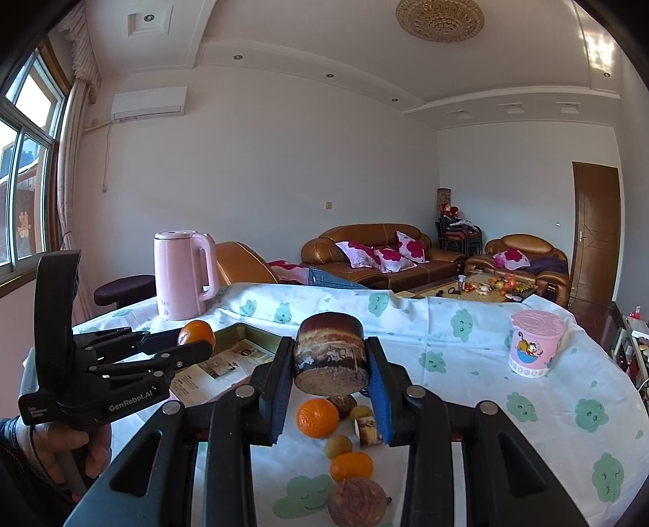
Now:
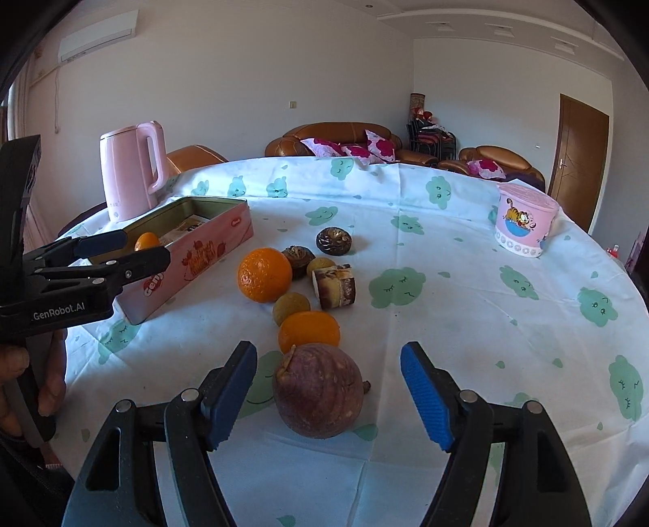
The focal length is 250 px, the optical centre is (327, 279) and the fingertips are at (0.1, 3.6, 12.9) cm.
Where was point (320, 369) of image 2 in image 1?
[361, 494]
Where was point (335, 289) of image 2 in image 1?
[372, 434]
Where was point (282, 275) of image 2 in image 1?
[332, 421]
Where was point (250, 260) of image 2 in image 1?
[308, 408]
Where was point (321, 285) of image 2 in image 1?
[361, 431]
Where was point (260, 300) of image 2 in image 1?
[313, 437]
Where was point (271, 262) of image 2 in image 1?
[324, 412]
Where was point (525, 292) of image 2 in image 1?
[526, 416]
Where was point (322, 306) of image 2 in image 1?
[361, 444]
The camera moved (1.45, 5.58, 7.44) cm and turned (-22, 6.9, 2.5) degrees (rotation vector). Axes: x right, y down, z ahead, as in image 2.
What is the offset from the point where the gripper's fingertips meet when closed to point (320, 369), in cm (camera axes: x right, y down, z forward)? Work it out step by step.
In image 1: (361, 494)
Lens distortion: too large to triangulate
Depth: about 10.4 cm
Right of the camera: about -0.3 cm
Down from the camera: about 3.9 cm
Offset = (right, down, depth) - fingertips = (-0.3, 3.9, 10.4) - (0.1, 3.6, 12.9) = (-0.4, 0.3, -2.5) cm
Between the fingers? maybe
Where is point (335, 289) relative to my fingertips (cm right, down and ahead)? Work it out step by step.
In image 1: (372, 434)
Lens distortion: too large to triangulate
Depth: about 18.4 cm
Right of the camera = (x - centre x) * depth / focal length = (335 - 327) * 18.4 / 250 = 0.6 cm
Down from the camera = (y - centre y) * depth / focal length = (289 - 279) * 18.4 / 250 = 0.7 cm
Offset = (right, down, depth) - fingertips = (0.6, 0.7, 18.4) - (0.1, 3.6, 12.9) = (0.5, -2.9, 5.5) cm
Between the fingers? no
